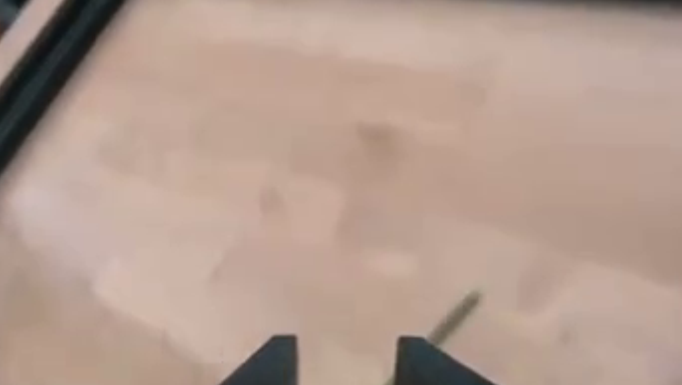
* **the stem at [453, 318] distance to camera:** 13.4 inches
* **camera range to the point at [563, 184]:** 14.0 inches
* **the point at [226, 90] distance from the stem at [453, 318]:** 10.8 inches
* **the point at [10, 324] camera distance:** 18.9 inches
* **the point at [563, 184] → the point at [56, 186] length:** 16.3 inches
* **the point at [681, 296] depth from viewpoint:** 11.9 inches
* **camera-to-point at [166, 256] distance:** 17.6 inches
